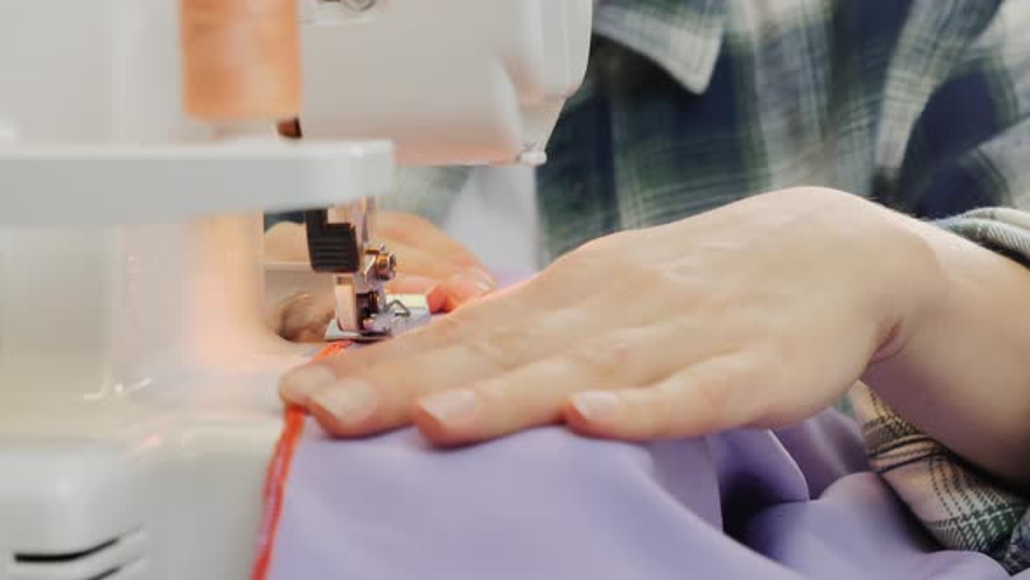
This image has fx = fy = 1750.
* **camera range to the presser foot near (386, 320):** 45.9 centimeters.
